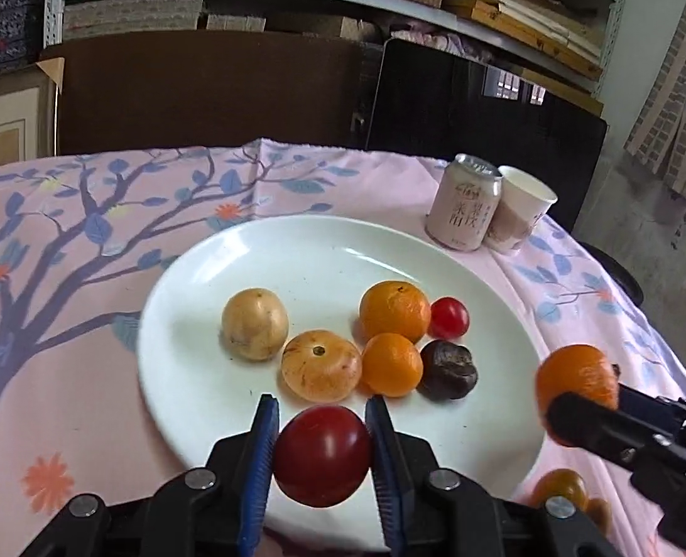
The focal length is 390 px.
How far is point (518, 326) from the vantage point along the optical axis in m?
0.27

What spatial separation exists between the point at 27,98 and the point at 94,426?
1.01 m

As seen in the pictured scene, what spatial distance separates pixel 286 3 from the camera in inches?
37.26

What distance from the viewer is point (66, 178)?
35.3 centimetres

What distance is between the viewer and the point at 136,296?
24.6 centimetres

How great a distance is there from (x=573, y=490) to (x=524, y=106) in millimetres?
1225

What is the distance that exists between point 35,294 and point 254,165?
292 mm

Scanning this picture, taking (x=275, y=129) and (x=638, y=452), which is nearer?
(x=638, y=452)

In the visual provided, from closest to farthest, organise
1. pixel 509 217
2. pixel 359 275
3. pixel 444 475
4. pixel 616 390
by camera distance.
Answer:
pixel 444 475 < pixel 616 390 < pixel 359 275 < pixel 509 217

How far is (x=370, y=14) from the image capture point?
1018 mm

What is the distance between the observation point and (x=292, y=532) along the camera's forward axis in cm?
12.5

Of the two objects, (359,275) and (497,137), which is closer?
(359,275)

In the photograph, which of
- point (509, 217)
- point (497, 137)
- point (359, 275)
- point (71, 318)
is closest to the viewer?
point (71, 318)

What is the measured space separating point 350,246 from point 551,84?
4.133 feet

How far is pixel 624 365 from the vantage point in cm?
29.2

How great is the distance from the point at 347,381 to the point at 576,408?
11.7cm

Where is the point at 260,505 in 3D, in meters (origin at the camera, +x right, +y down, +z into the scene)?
(-0.018, 0.052, 0.076)

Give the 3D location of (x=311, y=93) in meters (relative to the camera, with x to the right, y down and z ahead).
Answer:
(-0.081, -0.515, 0.986)

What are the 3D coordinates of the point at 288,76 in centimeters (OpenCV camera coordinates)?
(-13.9, -55.1, 94.3)

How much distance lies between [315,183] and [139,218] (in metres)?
0.20

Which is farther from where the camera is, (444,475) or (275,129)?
(275,129)

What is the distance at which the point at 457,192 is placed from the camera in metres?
0.37

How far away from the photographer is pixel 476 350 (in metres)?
0.27
